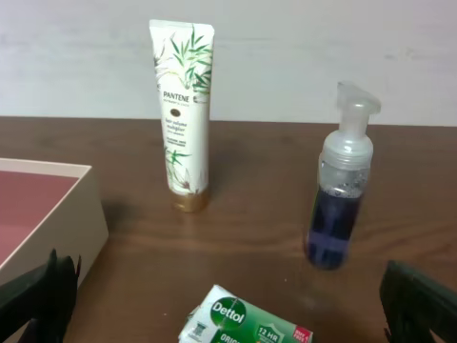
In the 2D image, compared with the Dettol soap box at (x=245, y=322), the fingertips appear higher.
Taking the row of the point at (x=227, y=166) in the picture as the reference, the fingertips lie below it.
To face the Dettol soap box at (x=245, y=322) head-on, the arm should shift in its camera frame down.
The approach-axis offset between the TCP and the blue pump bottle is 0.158 meters.
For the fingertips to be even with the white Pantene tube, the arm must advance 0.240 meters.
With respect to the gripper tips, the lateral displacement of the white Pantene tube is 0.047 meters left.
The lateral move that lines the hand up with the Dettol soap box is 0.012 meters right.
